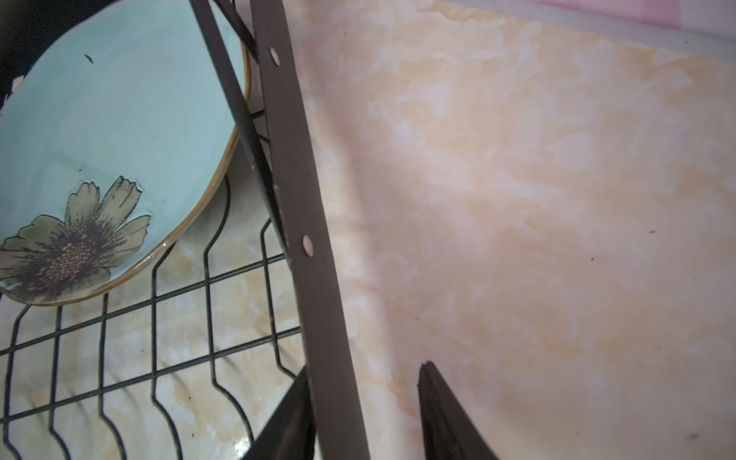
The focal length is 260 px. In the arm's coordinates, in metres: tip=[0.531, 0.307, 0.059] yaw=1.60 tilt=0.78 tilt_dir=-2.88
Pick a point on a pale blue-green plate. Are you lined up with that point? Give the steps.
Pale blue-green plate: at (119, 135)
Where the gripper would land if it went straight down: (381, 358)
Gap right in the image ≈ -0.166 m
Gap up in the image ≈ 0.128 m
Image right, in the arm's axes = (cos(yaw), sin(yaw)) = (cos(1.60), sin(1.60)) = (-0.029, 1.000)
Image up, in the arm's axes = (-sin(yaw), cos(yaw)) = (-1.000, -0.029)
Move = gap right × image right + gap up × image up = -0.166 × (-0.029, 1.000) + 0.128 × (-1.000, -0.029) = (-0.123, -0.170) m
New position = tip + move = (0.531, 0.307) + (-0.123, -0.170) = (0.408, 0.137) m
Length of the move = √((-0.123)² + (-0.170)²) = 0.210 m
Lined up (within 0.02 m)? 0.210 ≥ 0.02, so no
